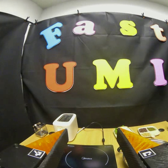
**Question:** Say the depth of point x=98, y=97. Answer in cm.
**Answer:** 78.7

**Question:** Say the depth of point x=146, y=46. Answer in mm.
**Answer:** 729

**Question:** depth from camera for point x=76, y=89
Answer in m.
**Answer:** 0.811

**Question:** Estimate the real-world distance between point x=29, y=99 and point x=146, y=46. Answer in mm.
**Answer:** 1283

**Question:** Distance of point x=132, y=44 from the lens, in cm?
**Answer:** 75.6

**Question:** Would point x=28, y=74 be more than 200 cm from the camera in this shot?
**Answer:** No

